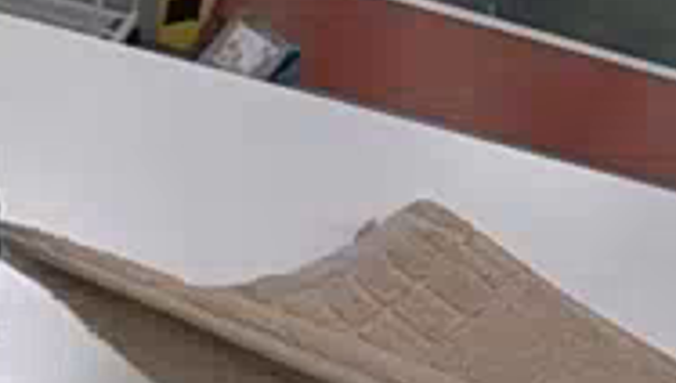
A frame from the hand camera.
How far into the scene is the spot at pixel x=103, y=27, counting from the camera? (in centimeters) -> 207
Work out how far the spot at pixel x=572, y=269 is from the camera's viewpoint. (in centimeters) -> 45
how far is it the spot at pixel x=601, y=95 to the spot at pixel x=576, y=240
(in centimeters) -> 253
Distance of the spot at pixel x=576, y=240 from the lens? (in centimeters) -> 48
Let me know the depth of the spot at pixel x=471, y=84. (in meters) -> 2.65
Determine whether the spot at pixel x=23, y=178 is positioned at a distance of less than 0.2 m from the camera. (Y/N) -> N.
